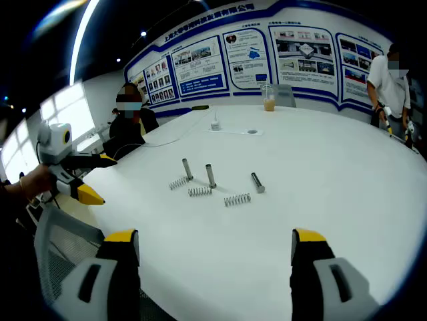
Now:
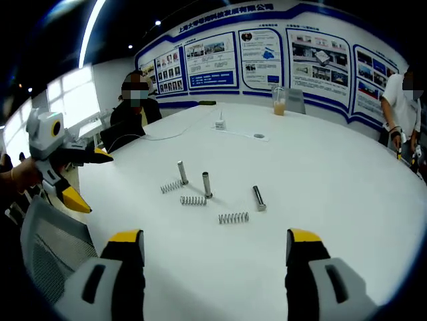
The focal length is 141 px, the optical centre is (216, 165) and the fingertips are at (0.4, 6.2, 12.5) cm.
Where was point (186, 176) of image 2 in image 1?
[191, 172]
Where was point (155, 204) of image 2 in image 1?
[164, 200]
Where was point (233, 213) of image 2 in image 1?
[236, 195]
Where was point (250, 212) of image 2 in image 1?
[251, 194]
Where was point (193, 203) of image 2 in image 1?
[200, 193]
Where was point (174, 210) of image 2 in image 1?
[182, 202]
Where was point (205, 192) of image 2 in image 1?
[209, 183]
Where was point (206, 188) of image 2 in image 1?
[210, 179]
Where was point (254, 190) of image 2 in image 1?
[253, 176]
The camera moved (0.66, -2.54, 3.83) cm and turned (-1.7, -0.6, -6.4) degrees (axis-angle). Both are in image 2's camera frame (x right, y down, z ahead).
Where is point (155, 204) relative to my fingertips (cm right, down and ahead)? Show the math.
In image 1: (164, 200)
Lens distortion: too large to triangulate
Estimated depth ≈ 27.2 cm
Right of the camera ≈ -13.0 cm
Down from the camera ≈ 8.3 cm
From the fingertips = (right, down, depth) − fingertips = (-13.0, 8.3, 27.2) − (0.4, 6.2, 12.5) = (-13.4, 2.1, 14.7) cm
Would closing now pinch that exact spot? no
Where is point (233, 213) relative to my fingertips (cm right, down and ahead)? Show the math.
In image 1: (236, 195)
Lens distortion: too large to triangulate
Estimated depth ≈ 24.2 cm
Right of the camera ≈ 3.1 cm
Down from the camera ≈ 8.7 cm
From the fingertips = (right, down, depth) − fingertips = (3.1, 8.7, 24.2) − (0.4, 6.2, 12.5) = (2.7, 2.5, 11.7) cm
Would closing now pinch that exact spot? no
